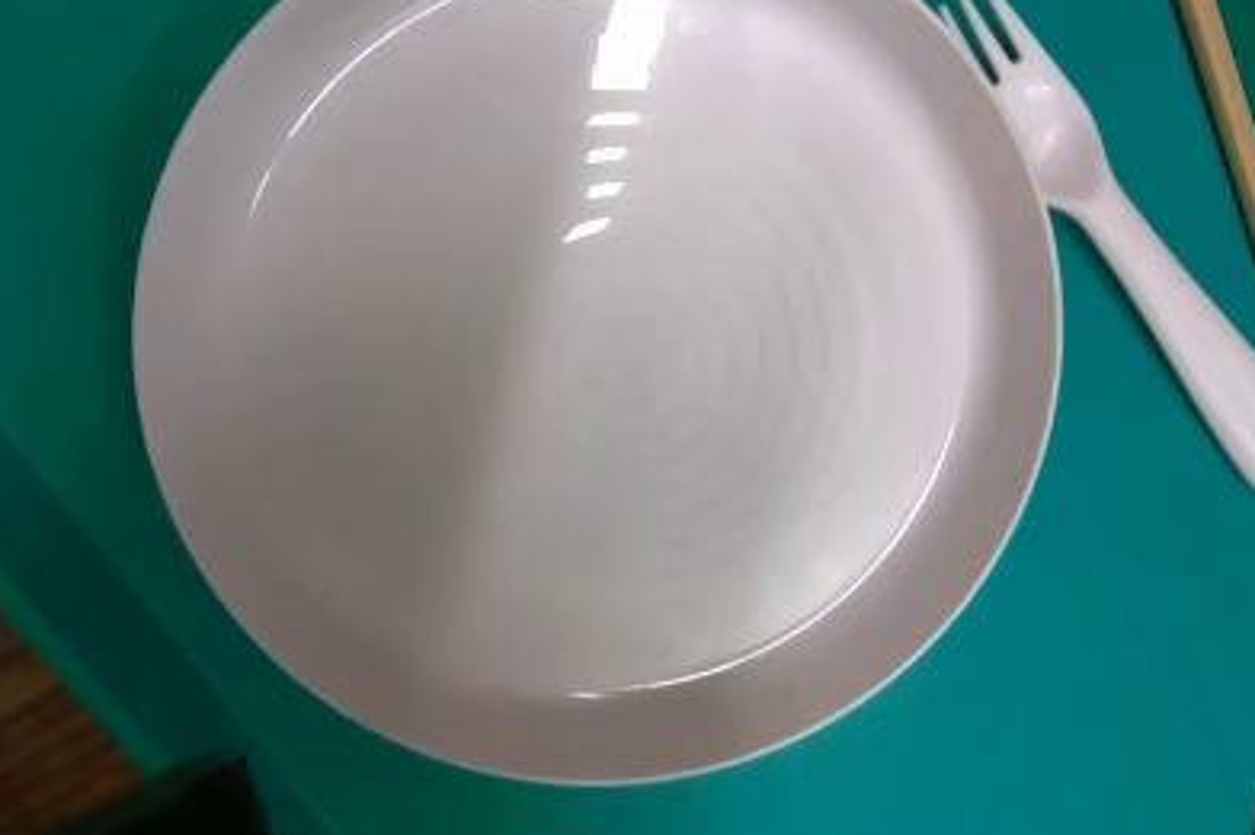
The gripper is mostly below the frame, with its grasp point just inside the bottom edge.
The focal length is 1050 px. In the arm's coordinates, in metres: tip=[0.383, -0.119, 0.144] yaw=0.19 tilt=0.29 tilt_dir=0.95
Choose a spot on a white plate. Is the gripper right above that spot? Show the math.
White plate: at (600, 305)
Spot straight below the gripper: (618, 428)
Gap right in the image ≈ -0.003 m
Gap up in the image ≈ 0.027 m
Image right, in the arm's axes = (cos(yaw), sin(yaw)) = (cos(0.19), sin(0.19)) = (0.982, 0.189)
Image up, in the arm's axes = (-sin(yaw), cos(yaw)) = (-0.189, 0.982)
Move = gap right × image right + gap up × image up = -0.003 × (0.982, 0.189) + 0.027 × (-0.189, 0.982) = (-0.008, 0.026) m
New position = tip + move = (0.383, -0.119) + (-0.008, 0.026) = (0.375, -0.093) m
Distance to move = √((-0.008)² + 0.026²) = 0.027 m
Lined up (within 0.02 m)? 0.027 ≥ 0.02, so no
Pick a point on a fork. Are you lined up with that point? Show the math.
Fork: at (1253, 414)
Spot straight below the gripper: (618, 428)
Gap right in the image ≈ 0.158 m
Gap up in the image ≈ -0.002 m
Image right, in the arm's axes = (cos(yaw), sin(yaw)) = (cos(0.19), sin(0.19)) = (0.982, 0.189)
Image up, in the arm's axes = (-sin(yaw), cos(yaw)) = (-0.189, 0.982)
Move = gap right × image right + gap up × image up = 0.158 × (0.982, 0.189) + (-0.002) × (-0.189, 0.982) = (0.156, 0.028) m
New position = tip + move = (0.383, -0.119) + (0.156, 0.028) = (0.539, -0.091) m
Distance to move = √(0.156² + 0.028²) = 0.158 m
Lined up (within 0.02 m)? 0.158 ≥ 0.02, so no
